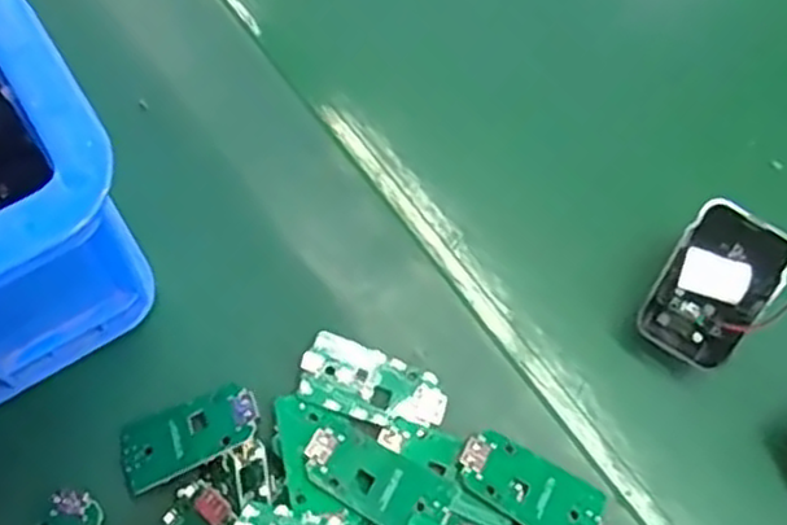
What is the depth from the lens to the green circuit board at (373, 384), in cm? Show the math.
Opposite edges: (300, 360), (444, 414)
True span parallel to the image plane: about 6.8 cm
Apparent span = sqrt((444 - 300)^2 + (414 - 360)^2) = 154 px
Focal length: about 850 px
Depth = focal length * true span / apparent span = 850 * 6.8 / 154 = 37.5 cm
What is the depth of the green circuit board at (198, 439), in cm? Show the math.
Opposite edges: (121, 467), (257, 404)
True span parallel to the image plane: about 6.5 cm
Apparent span = sqrt((257 - 121)^2 + (467 - 404)^2) = 150 px
Depth = focal length * true span / apparent span = 850 * 6.5 / 150 = 36.8 cm
